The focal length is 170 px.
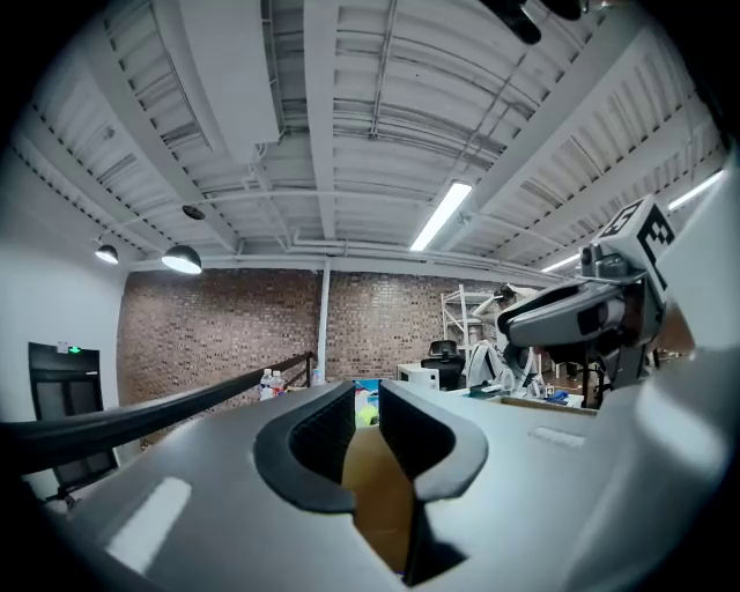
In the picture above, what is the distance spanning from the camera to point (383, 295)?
3.02 metres

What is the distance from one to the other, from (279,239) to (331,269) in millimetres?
977

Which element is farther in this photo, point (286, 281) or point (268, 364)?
point (286, 281)

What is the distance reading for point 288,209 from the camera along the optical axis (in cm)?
223.1

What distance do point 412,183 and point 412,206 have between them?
40.0cm

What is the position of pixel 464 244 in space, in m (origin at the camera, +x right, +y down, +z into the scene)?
(1.840, -1.006, 3.123)

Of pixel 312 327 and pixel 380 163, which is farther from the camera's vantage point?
pixel 312 327

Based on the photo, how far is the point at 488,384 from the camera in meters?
0.98

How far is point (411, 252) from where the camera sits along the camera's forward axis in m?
2.88

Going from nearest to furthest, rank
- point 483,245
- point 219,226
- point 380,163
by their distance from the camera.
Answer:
1. point 380,163
2. point 219,226
3. point 483,245

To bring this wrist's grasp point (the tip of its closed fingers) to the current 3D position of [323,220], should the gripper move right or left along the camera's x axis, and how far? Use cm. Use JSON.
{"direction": "left", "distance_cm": 62.3}

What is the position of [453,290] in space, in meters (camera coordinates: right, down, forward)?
(1.648, -0.096, 3.263)

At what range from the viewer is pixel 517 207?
199.8 centimetres

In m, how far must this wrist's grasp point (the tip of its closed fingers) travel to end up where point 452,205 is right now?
1.76

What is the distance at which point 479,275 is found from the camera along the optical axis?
342.4cm

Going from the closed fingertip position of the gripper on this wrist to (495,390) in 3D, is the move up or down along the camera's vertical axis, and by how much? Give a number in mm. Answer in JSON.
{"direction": "down", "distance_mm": 542}

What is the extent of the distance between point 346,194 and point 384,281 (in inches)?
68.93

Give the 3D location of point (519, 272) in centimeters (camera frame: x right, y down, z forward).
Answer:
(360.5, -56.6, 345.4)

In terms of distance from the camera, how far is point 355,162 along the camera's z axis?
159.4 cm

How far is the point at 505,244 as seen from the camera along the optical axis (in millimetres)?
2943

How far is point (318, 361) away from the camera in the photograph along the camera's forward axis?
2469mm

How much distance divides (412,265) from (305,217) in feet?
6.66

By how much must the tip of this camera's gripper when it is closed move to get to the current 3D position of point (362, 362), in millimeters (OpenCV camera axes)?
(-136, 1018, 2580)

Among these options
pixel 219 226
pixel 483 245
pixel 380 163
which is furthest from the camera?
pixel 483 245

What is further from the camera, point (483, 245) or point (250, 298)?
point (483, 245)

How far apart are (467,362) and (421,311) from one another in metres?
1.16

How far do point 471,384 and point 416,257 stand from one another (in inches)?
91.74
